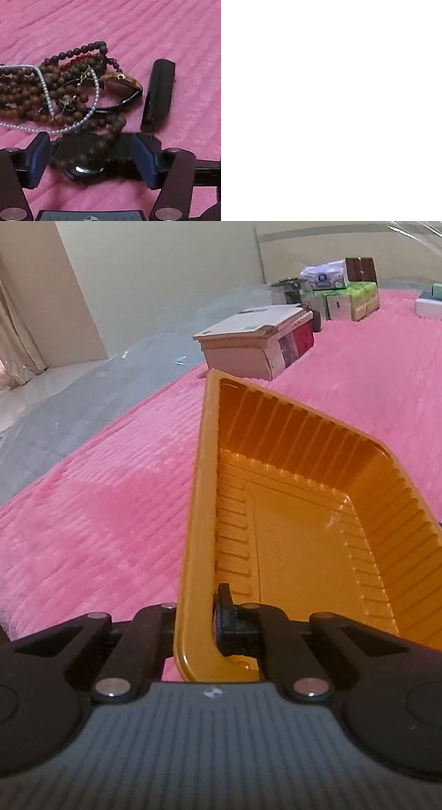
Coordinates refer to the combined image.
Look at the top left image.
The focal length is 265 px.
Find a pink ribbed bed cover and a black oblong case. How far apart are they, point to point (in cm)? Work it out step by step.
Pink ribbed bed cover: at (197, 6), depth ≈ 33.0 cm
Black oblong case: at (158, 92), depth ≈ 21.9 cm
Gap across the image ≈ 13.8 cm
Depth gap = 33.0 - 21.9 = 11.1 cm
Distance = √(gap across the image² + depth gap²) = √(13.8² + 11.1²) = 17.7 cm
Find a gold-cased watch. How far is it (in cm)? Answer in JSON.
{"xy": [122, 81], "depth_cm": 22.2}
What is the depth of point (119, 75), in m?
0.22
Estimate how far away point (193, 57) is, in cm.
26.2
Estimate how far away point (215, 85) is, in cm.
23.0
